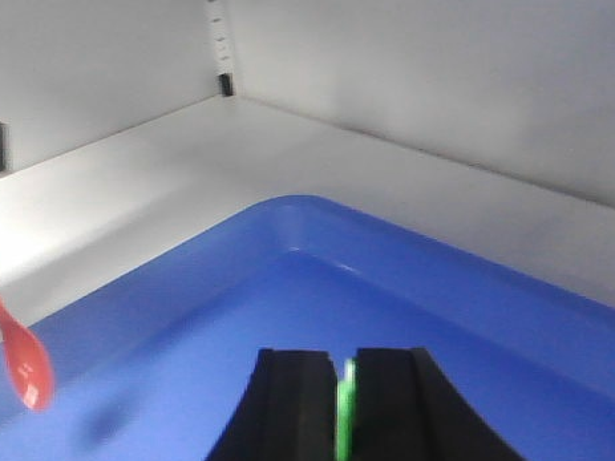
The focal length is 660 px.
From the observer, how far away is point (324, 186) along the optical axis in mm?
503

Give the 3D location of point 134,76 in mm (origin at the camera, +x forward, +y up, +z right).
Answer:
(656, 152, -169)

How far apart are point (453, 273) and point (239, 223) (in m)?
0.137

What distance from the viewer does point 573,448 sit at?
26.7cm

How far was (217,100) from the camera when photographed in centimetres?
70.7

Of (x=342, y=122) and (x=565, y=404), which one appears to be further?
(x=342, y=122)

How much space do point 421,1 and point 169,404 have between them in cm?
33.2

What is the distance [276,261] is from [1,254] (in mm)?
207

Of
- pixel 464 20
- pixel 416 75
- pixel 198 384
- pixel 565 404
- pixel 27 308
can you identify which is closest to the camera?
pixel 565 404

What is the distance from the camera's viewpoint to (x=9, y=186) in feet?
1.904

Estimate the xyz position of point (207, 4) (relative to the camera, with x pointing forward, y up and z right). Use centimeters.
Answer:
(67.3, 23.0, -10.1)

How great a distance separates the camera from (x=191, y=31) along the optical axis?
0.680m

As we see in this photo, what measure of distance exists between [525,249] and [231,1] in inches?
16.02

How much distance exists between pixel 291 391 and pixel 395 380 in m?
0.017

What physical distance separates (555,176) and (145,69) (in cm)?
41.2

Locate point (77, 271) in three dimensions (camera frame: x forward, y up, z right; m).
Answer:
(0.446, -0.027, -0.152)

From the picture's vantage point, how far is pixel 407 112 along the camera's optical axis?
53.8 cm

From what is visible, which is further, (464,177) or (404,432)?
(464,177)

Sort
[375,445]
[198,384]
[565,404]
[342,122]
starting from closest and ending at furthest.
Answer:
[375,445]
[565,404]
[198,384]
[342,122]

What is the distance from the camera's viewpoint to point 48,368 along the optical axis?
266mm

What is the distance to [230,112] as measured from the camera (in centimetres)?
67.1

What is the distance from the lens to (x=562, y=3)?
397 millimetres

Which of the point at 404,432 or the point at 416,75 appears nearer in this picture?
the point at 404,432
